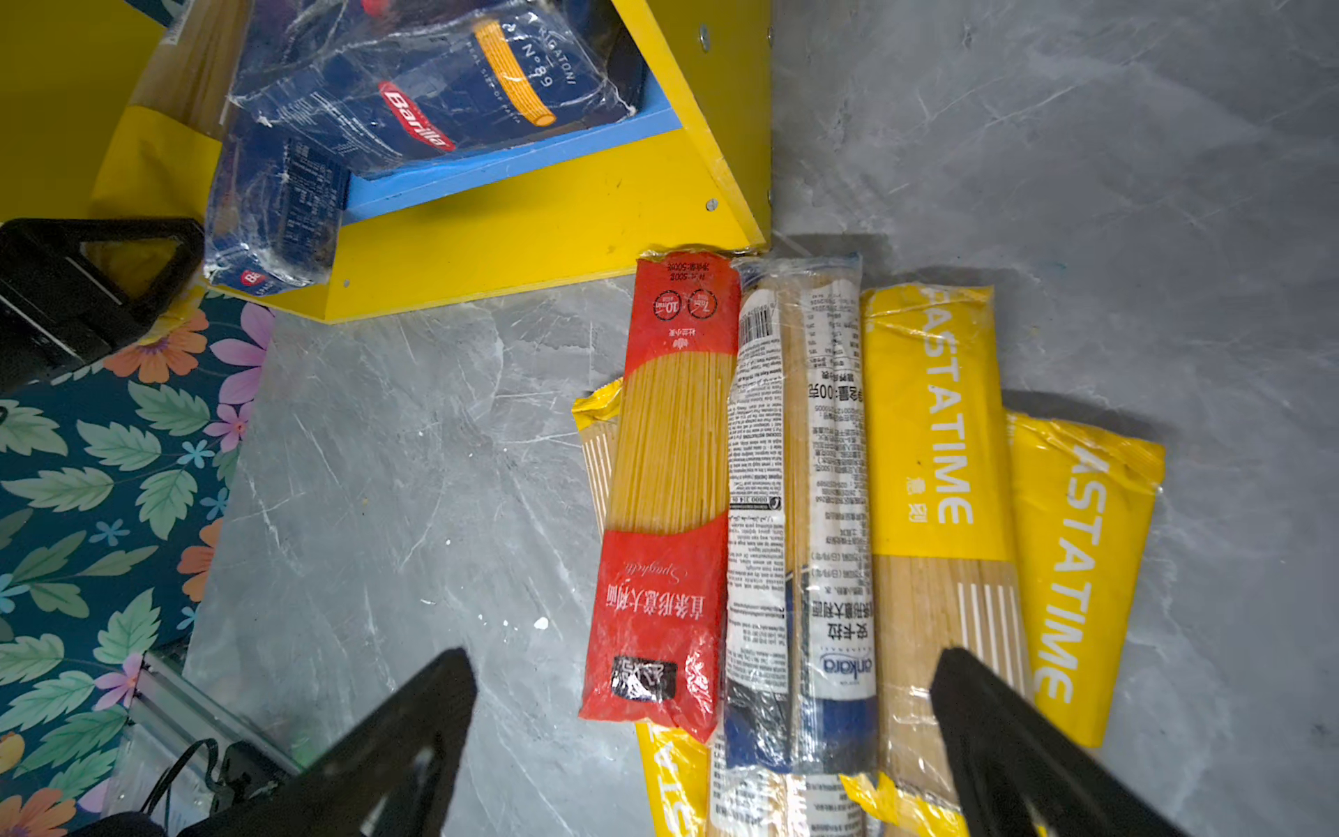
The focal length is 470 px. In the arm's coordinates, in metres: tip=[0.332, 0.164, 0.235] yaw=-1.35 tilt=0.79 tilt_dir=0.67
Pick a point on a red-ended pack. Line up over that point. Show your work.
Red-ended pack: pixel (653, 655)
Where the gripper would land: (822, 579)
Offset right in the picture ≈ -0.095 m
Offset up in the picture ≈ -0.041 m
Picture right, in the arm's axes = (cos(yaw), sin(yaw)) = (cos(-1.35), sin(-1.35)) = (0.219, -0.976)
Picture up, in the arm's axes = (-sin(yaw), cos(yaw)) = (0.976, 0.219)
Move = offset right · picture right + offset up · picture up = -0.095 · (0.219, -0.976) + (-0.041) · (0.976, 0.219) = (-0.061, 0.084) m
New position = tip + move = (0.332, 0.164) + (-0.061, 0.084) = (0.271, 0.248) m
Length of the move = √((-0.061)² + 0.084²) = 0.104 m
Already lined up (within 0.02 m)? 0.104 ≥ 0.02, so no
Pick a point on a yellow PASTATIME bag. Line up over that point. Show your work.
Yellow PASTATIME bag: pixel (1085, 475)
Where the gripper would land: (822, 579)
Offset right in the picture ≈ 0.124 m
Offset up in the picture ≈ 0.047 m
Picture right, in the arm's axes = (cos(yaw), sin(yaw)) = (cos(-1.35), sin(-1.35)) = (0.219, -0.976)
Picture up, in the arm's axes = (-sin(yaw), cos(yaw)) = (0.976, 0.219)
Move = offset right · picture right + offset up · picture up = 0.124 · (0.219, -0.976) + 0.047 · (0.976, 0.219) = (0.073, -0.111) m
New position = tip + move = (0.332, 0.164) + (0.073, -0.111) = (0.405, 0.053) m
Length of the move = √(0.073² + (-0.111)²) = 0.133 m
Already lined up (within 0.02 m)? 0.133 ≥ 0.02, so no
